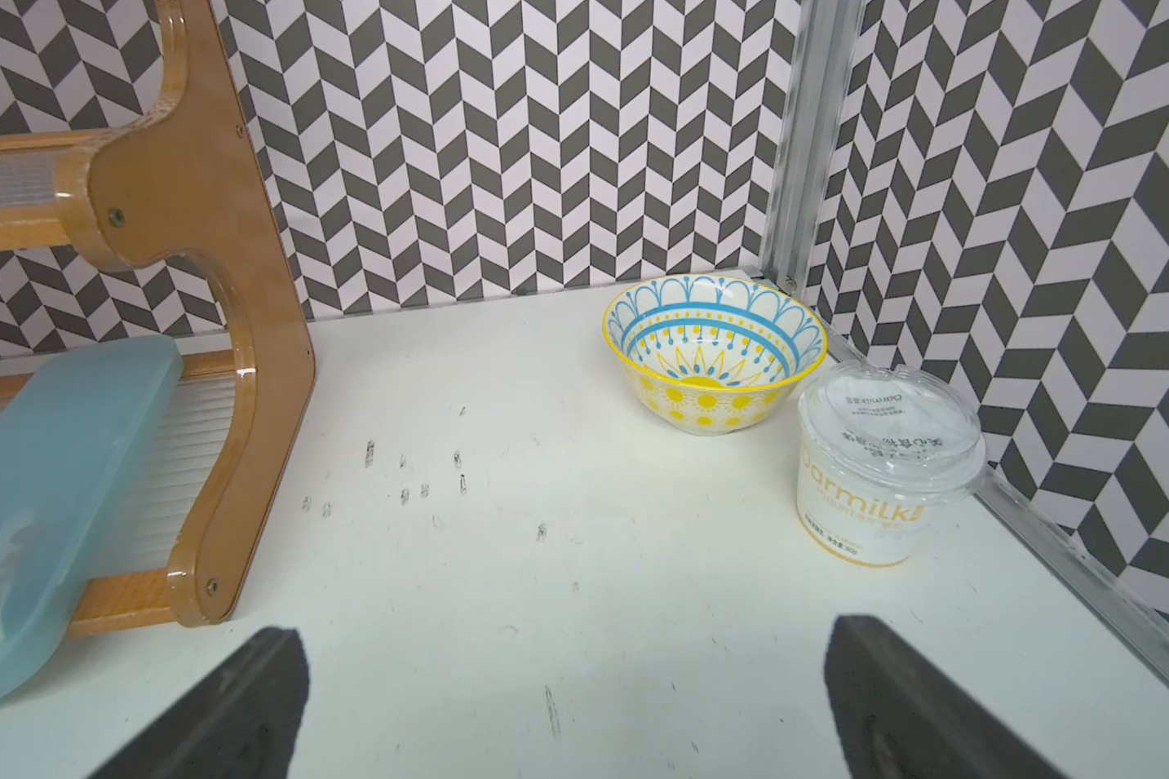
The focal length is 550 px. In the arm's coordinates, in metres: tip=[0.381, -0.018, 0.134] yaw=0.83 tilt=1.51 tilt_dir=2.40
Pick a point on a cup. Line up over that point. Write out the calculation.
Cup: at (887, 467)
Going straight down, the gripper lands: below the picture
Error right in the picture ~ 0.139 m
Error up in the picture ~ 0.111 m
Picture right, in the arm's axes = (cos(yaw), sin(yaw)) = (cos(0.83), sin(0.83)) = (0.675, 0.738)
Picture up, in the arm's axes = (-sin(yaw), cos(yaw)) = (-0.738, 0.675)
Move = error right * picture right + error up * picture up = 0.139 * (0.675, 0.738) + 0.111 * (-0.738, 0.675) = (0.012, 0.178) m
New position = tip + move = (0.381, -0.018) + (0.012, 0.178) = (0.393, 0.160) m
Length of the move = sqrt(0.012**2 + 0.178**2) = 0.178 m
Lined up before moving (within 0.02 m)? 0.178 >= 0.02, so no
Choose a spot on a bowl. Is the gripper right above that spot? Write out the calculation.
Bowl: at (716, 350)
Going straight down, the gripper lands: below the picture
Error right in the picture ~ 0.118 m
Error up in the picture ~ 0.252 m
Picture right, in the arm's axes = (cos(yaw), sin(yaw)) = (cos(0.83), sin(0.83)) = (0.675, 0.738)
Picture up, in the arm's axes = (-sin(yaw), cos(yaw)) = (-0.738, 0.675)
Move = error right * picture right + error up * picture up = 0.118 * (0.675, 0.738) + 0.252 * (-0.738, 0.675) = (-0.106, 0.257) m
New position = tip + move = (0.381, -0.018) + (-0.106, 0.257) = (0.275, 0.239) m
Length of the move = sqrt((-0.106)**2 + 0.257**2) = 0.278 m
Lined up (within 0.02 m)? 0.278 >= 0.02, so no
